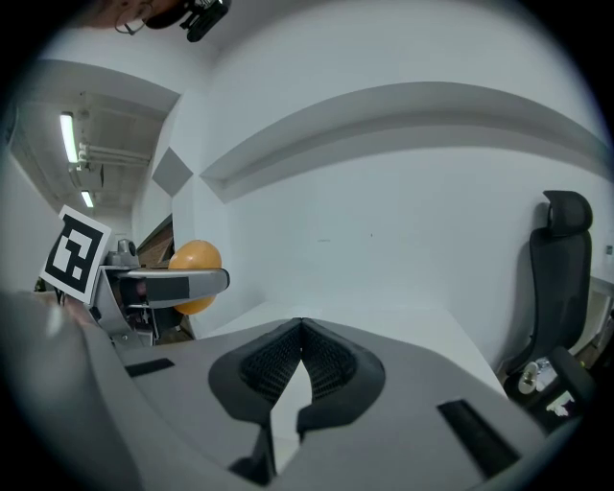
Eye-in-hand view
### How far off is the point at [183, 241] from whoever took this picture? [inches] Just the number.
26.8

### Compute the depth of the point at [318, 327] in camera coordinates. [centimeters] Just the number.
9.5

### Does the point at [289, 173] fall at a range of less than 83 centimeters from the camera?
Yes

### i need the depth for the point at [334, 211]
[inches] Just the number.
19.8

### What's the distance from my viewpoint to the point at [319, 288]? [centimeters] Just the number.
55.8

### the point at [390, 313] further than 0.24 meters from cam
Yes

